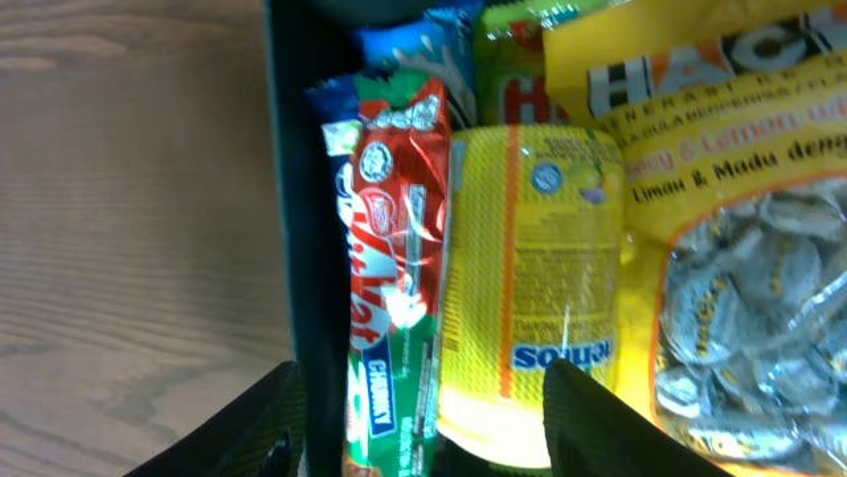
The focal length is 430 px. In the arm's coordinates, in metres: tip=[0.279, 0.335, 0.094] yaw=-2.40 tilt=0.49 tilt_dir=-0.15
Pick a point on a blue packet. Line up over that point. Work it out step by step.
Blue packet: at (428, 45)
Where the gripper would land: (447, 359)
Offset right in the image ≈ -0.017 m
Offset up in the image ≈ 0.097 m
Image right, in the arm's axes = (cos(yaw), sin(yaw)) = (cos(-2.40), sin(-2.40)) = (-0.737, -0.675)
Image up, in the arm's axes = (-sin(yaw), cos(yaw)) = (0.675, -0.737)
Move = offset right × image right + offset up × image up = -0.017 × (-0.737, -0.675) + 0.097 × (0.675, -0.737) = (0.078, -0.060) m
Target = tip + move = (0.279, 0.335) + (0.078, -0.060) = (0.357, 0.275) m
Length of the move = √(0.078² + (-0.060)²) = 0.098 m
Lined up before the move (within 0.02 m)? 0.098 ≥ 0.02, so no
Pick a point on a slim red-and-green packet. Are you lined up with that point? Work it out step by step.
Slim red-and-green packet: at (401, 158)
Where the gripper would land: (447, 359)
Offset right in the image ≈ -0.014 m
Offset up in the image ≈ 0.055 m
Image right, in the arm's axes = (cos(yaw), sin(yaw)) = (cos(-2.40), sin(-2.40)) = (-0.737, -0.675)
Image up, in the arm's axes = (-sin(yaw), cos(yaw)) = (0.675, -0.737)
Move = offset right × image right + offset up × image up = -0.014 × (-0.737, -0.675) + 0.055 × (0.675, -0.737) = (0.047, -0.031) m
Target = tip + move = (0.279, 0.335) + (0.047, -0.031) = (0.326, 0.304) m
Length of the move = √(0.047² + (-0.031)²) = 0.056 m
Lined up (within 0.02 m)? 0.056 ≥ 0.02, so no
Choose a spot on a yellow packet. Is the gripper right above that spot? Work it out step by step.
Yellow packet: at (536, 198)
Where the gripper would land: (447, 359)
Offset right in the image ≈ 0.022 m
Offset up in the image ≈ 0.043 m
Image right, in the arm's axes = (cos(yaw), sin(yaw)) = (cos(-2.40), sin(-2.40)) = (-0.737, -0.675)
Image up, in the arm's axes = (-sin(yaw), cos(yaw)) = (0.675, -0.737)
Move = offset right × image right + offset up × image up = 0.022 × (-0.737, -0.675) + 0.043 × (0.675, -0.737) = (0.013, -0.047) m
Target = tip + move = (0.279, 0.335) + (0.013, -0.047) = (0.292, 0.288) m
Length of the move = √(0.013² + (-0.047)²) = 0.049 m
Lined up (within 0.02 m)? 0.049 ≥ 0.02, so no
